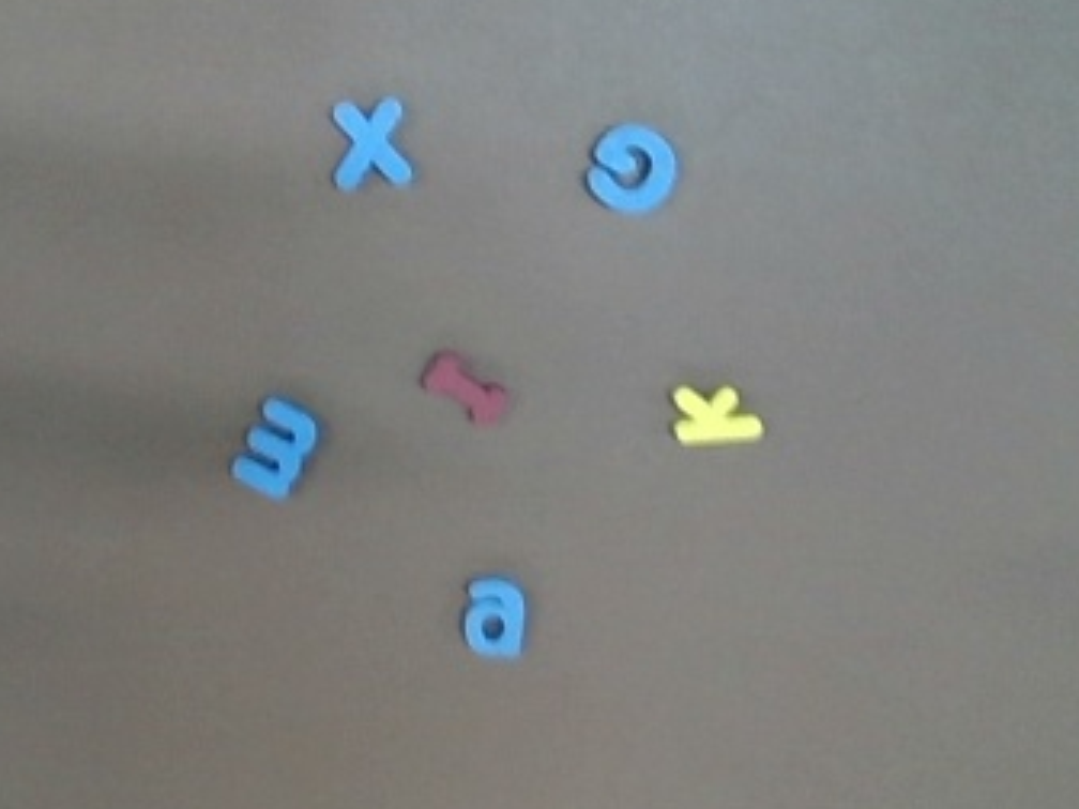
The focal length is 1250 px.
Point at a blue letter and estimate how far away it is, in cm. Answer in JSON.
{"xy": [634, 171], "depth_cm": 46.9}
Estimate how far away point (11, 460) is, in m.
0.51
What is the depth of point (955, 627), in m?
0.51
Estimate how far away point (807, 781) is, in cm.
53.2
